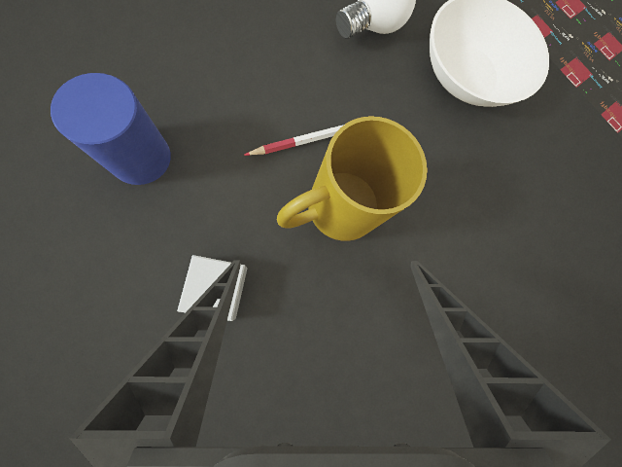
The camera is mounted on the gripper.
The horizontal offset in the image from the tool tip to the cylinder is 14 cm left.
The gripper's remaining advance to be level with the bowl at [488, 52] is 25 cm.
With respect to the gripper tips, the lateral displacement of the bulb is 5 cm right.
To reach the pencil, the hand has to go left.
